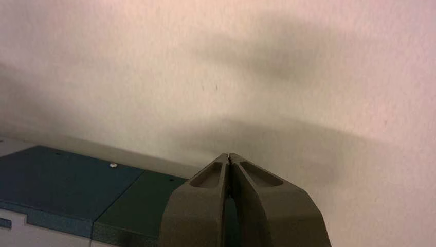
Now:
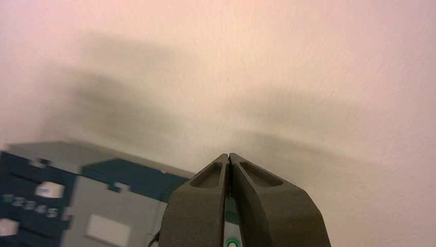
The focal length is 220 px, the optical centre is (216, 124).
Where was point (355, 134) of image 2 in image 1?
[404, 185]
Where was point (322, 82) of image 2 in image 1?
[368, 105]
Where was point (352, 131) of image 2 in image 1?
[401, 181]
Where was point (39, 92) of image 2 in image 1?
out of view
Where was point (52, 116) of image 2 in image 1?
out of view
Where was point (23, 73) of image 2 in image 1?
out of view
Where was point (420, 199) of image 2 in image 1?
out of view
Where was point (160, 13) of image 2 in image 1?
out of view
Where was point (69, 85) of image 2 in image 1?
out of view
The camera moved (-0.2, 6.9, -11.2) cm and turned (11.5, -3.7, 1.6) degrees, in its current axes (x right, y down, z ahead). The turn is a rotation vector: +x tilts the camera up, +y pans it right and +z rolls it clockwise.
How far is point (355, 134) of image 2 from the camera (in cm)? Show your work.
In image 1: (404, 185)
Lens distortion: small
Corrected for the turn = (404, 185) rotated by (-11.5, 3.7, -1.6) degrees = (450, 235)
Disparity in y = 235 - 134 = 101 px
Pixels from centre = 235 - 124 = 111 px
Depth = (focal length × move down - pixels from centre × move ahead) / disparity = (220 × 6.9 - 111 × (-11.2)) / 101 = (1518 - (-1243.2)) / 101 = 2761.2 / 101 = 27.3 cm
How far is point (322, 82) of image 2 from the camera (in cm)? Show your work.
In image 1: (368, 105)
Lens distortion: small
Corrected for the turn = (368, 105) rotated by (-11.5, 3.7, -1.6) degrees = (390, 145)
Disparity in x = 390 - 322 = 68 px
Pixels from centre = 390 - 216 = 174 px
Depth = (focal length × move right - pixels from centre × move ahead) / disparity = (220 × (-0.2) - 174 × (-11.2)) / 68 = (-44 - (-1948.8)) / 68 = 1904.8 / 68 = 28.0 cm
